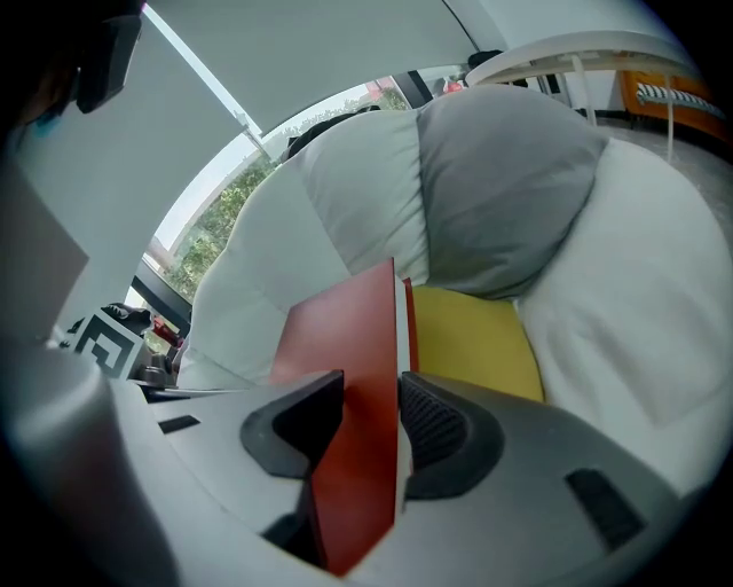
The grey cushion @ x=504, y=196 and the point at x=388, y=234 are 6.1 inches apart.
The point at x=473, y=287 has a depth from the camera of 7.3 inches.
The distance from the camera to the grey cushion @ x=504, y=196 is 5.2 inches.
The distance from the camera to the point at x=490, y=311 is 6.7 inches.
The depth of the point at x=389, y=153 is 8.4 inches.
